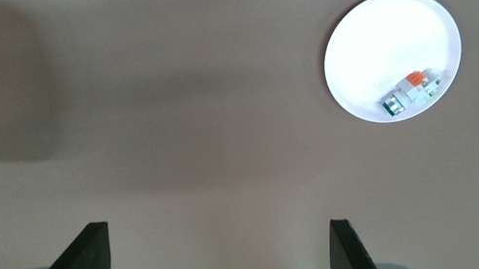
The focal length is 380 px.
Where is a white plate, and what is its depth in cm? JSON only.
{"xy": [398, 34], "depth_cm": 50.9}
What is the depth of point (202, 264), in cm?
66.1
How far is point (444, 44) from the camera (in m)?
0.510
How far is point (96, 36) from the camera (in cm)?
52.0
